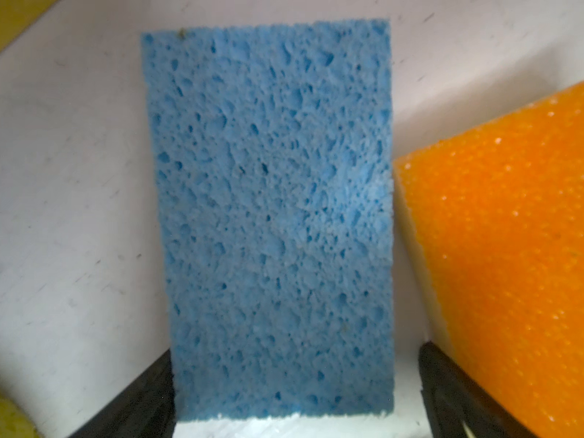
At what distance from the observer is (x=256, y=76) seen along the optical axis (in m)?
0.07

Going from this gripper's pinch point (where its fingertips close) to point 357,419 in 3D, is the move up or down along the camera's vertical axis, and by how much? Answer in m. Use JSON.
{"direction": "down", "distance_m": 0.026}

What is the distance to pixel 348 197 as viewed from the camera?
0.07 m

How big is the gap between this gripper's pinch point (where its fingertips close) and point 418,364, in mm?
45

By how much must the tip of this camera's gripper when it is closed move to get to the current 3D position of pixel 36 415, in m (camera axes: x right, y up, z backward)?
(-0.107, -0.024, -0.009)

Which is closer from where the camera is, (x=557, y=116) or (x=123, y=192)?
(x=557, y=116)

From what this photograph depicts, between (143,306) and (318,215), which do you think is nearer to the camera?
(318,215)

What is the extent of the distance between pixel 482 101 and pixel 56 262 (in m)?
0.16

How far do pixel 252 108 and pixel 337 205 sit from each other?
0.04 metres

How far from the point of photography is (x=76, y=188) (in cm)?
9.3

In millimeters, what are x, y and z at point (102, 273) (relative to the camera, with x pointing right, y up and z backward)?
(-71, -19, -96)

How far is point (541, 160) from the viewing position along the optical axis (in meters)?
0.07

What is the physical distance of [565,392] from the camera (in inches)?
2.84

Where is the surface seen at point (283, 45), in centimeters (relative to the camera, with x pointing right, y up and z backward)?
(-0.2, 4.5, -6.7)

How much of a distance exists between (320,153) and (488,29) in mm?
72

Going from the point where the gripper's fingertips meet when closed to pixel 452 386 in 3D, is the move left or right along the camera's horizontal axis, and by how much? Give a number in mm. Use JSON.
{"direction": "right", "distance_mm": 44}

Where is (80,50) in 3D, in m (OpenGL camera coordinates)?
(-0.072, 0.054, -0.087)

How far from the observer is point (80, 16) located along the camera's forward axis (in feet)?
0.28

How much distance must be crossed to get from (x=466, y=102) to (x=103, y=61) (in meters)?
0.13

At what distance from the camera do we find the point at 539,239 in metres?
0.07

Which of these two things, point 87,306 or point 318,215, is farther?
point 87,306

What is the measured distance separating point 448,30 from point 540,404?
0.381 ft

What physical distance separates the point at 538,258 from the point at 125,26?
14.9cm

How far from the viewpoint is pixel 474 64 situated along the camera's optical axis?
0.261 feet

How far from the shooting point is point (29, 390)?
0.10 meters
